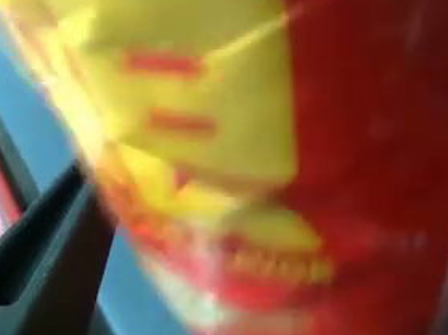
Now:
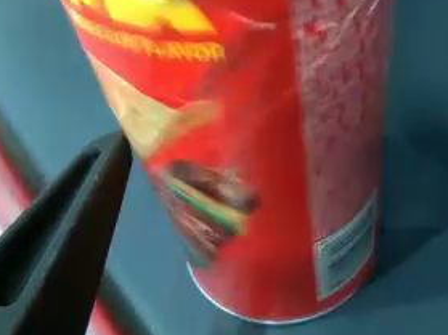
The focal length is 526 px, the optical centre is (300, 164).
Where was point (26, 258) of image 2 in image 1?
on the gripper
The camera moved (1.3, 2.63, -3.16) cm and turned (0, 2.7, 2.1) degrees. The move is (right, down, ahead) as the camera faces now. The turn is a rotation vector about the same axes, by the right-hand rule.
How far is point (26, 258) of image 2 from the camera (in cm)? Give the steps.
Match in image 1: it moves with the camera, so can't triangulate
Estimated depth ≈ 8.7 cm
